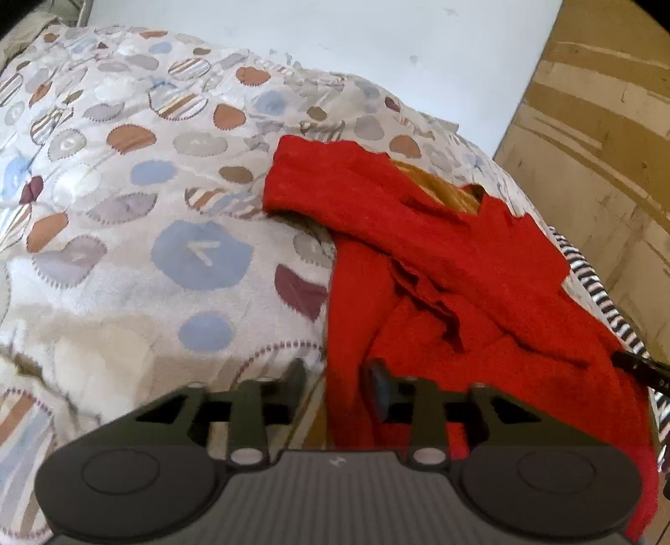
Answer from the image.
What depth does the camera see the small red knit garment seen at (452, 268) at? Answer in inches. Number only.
9.2
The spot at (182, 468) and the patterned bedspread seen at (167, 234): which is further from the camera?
patterned bedspread seen at (167, 234)
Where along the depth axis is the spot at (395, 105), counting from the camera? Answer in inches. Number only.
22.9
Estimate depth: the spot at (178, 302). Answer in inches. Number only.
6.7
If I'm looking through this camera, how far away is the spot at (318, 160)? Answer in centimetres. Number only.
32.4
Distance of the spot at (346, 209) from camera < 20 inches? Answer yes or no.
Yes
